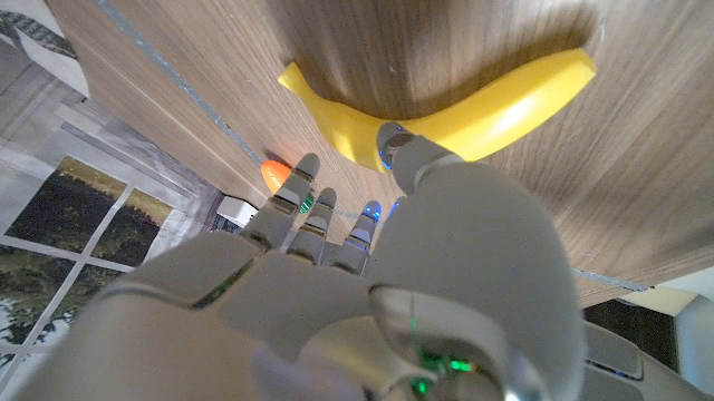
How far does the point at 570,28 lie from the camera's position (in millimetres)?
105

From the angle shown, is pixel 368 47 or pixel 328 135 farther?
pixel 328 135

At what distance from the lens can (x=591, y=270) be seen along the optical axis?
273mm

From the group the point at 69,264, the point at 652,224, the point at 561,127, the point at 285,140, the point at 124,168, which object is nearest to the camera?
the point at 561,127

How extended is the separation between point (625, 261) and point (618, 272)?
3.2 centimetres

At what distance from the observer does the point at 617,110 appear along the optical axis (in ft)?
0.41

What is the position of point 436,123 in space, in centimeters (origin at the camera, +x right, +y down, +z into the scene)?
(4.6, -4.9, 15.2)

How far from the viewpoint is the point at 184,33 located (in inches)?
7.44

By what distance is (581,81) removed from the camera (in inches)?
4.29

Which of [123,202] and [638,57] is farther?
[123,202]

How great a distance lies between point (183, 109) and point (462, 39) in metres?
0.32

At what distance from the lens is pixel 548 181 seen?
0.602 ft

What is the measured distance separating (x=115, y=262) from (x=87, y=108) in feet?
0.77

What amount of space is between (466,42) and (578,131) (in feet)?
0.27

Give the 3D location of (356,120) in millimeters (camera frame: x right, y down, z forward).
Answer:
(-4, -59, 179)

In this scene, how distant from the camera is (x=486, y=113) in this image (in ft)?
0.43

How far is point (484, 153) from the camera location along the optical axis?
146 millimetres

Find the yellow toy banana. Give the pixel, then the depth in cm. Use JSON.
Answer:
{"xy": [469, 111], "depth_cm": 13.8}
